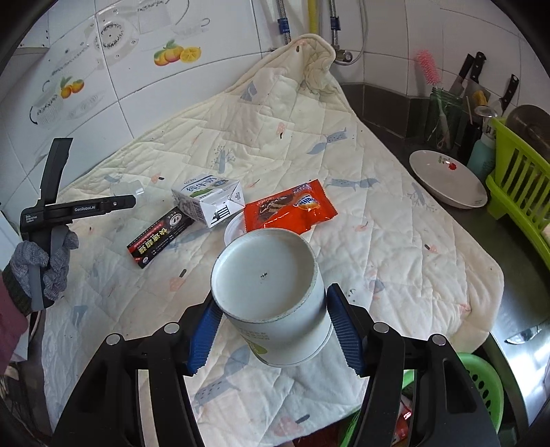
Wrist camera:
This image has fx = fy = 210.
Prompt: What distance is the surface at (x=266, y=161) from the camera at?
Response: around 0.383m

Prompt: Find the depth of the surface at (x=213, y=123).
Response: around 0.376m

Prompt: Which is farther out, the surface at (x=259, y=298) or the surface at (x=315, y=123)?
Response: the surface at (x=315, y=123)

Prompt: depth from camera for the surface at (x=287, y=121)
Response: around 0.361m

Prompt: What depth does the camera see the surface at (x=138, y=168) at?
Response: around 0.371m

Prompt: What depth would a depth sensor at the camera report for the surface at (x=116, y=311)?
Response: around 0.223m

